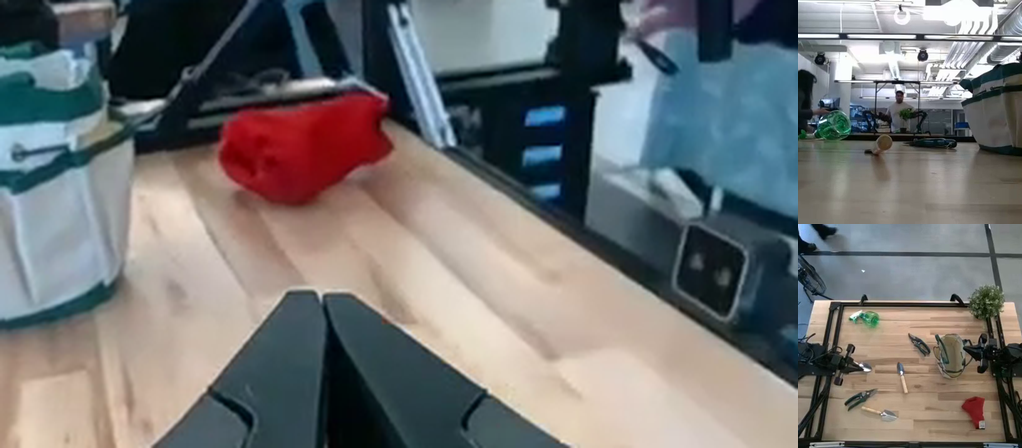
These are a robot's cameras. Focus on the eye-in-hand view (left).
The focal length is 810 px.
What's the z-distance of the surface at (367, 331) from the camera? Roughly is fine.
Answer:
I'd say 9 centimetres.
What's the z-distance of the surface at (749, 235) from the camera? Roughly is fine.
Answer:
I'd say 44 centimetres.
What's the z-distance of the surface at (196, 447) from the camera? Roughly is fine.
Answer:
I'd say 6 centimetres.
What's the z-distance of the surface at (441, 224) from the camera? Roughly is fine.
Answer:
I'd say 59 centimetres.
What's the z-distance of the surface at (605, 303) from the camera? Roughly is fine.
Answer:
I'd say 49 centimetres.
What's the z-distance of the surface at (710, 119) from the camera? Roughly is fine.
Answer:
I'd say 307 centimetres.
